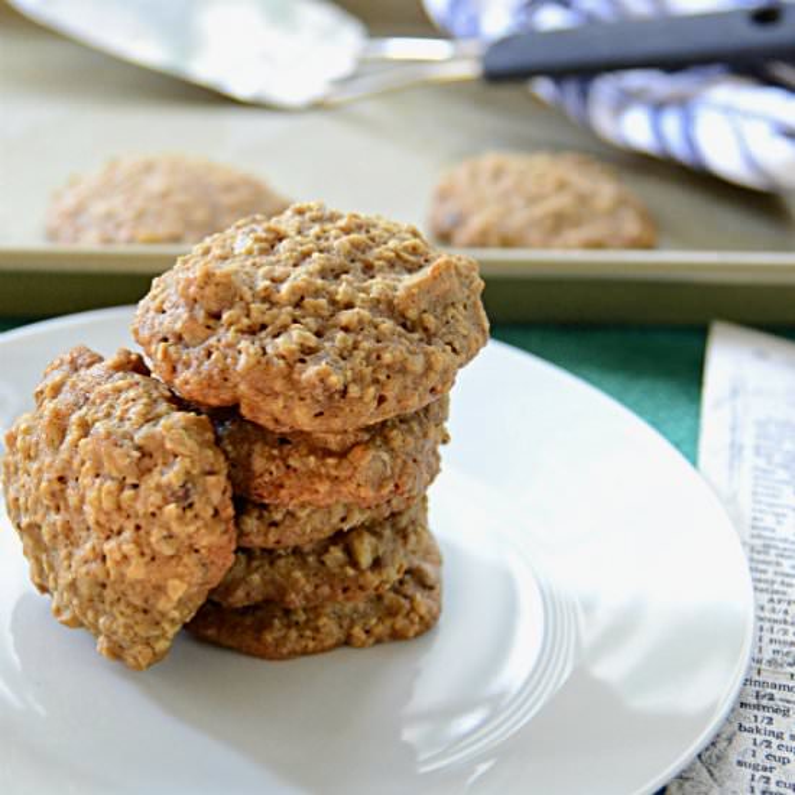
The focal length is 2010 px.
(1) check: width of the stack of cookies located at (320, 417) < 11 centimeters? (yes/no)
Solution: Yes
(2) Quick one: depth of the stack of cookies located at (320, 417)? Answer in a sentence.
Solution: The estimated depth of the stack of cookies located at (320, 417) from the camera is 35.9 centimeters.
